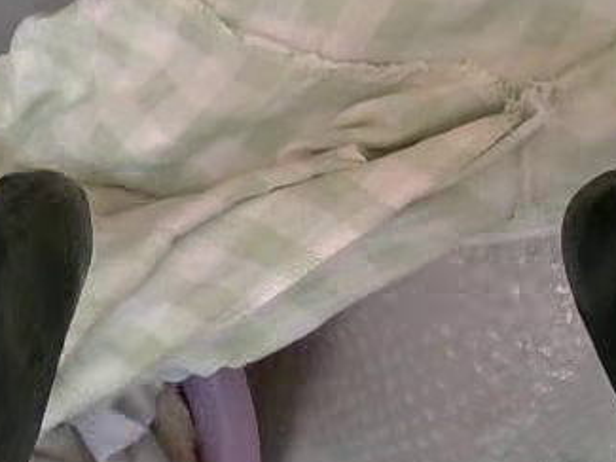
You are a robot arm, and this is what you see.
Operator: How far does point (508, 116) lie from the point of view of this shot?
Robot: Point (508, 116) sits about 8.0 inches away.
Operator: How far does point (241, 84) lie from the point of view of this shot?
Robot: Point (241, 84) sits about 8.0 inches away.
Operator: How far does point (150, 165) lie from the point of view of this shot?
Robot: Point (150, 165) sits about 8.6 inches away.
Operator: How far does point (127, 114) lie from the point of view of this shot?
Robot: Point (127, 114) sits about 8.4 inches away.
Operator: How far does point (55, 459) lie from the point of view of this shot?
Robot: Point (55, 459) sits about 10.8 inches away.
Operator: How far does point (590, 320) lie from the point of view of this shot?
Robot: Point (590, 320) sits about 4.0 inches away.
Operator: Report the depth value at point (42, 209).
Robot: The depth is 3.5 inches.
Operator: Calculate the distance from point (508, 116) to point (55, 459).
Robot: About 7.6 inches.
